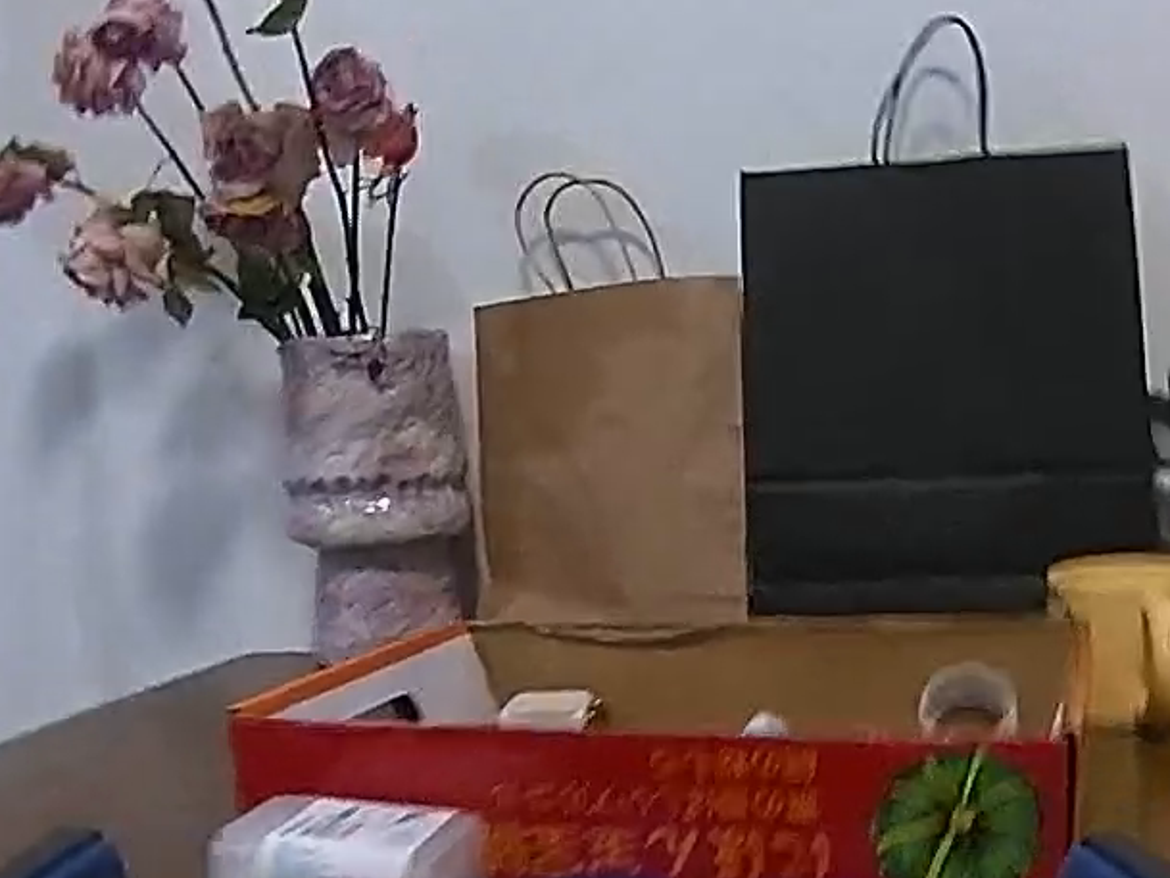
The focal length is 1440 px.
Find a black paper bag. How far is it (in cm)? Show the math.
Location: (938, 321)
Endpoints: (744, 318), (1139, 310)
Span in pixels = sqrt((1139 - 744)^2 + (318 - 310)^2) = 395 px
Real span ≈ 24.8 cm
Distance = focal length * real span / span in pixels = 1440 * 24.8 / 395 = 90.4 cm
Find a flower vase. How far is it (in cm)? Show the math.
Location: (373, 415)
Endpoints: (288, 500), (468, 486)
Span in pixels = sqrt((468 - 288)^2 + (500 - 486)^2) = 181 px
Real span ≈ 12.7 cm
Distance = focal length * real span / span in pixels = 1440 * 12.7 / 181 = 101.0 cm
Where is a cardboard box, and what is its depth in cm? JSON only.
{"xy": [704, 805], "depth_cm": 49.3}
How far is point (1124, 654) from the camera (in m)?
0.704
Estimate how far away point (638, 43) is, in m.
1.007
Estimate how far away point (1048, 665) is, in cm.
66.5
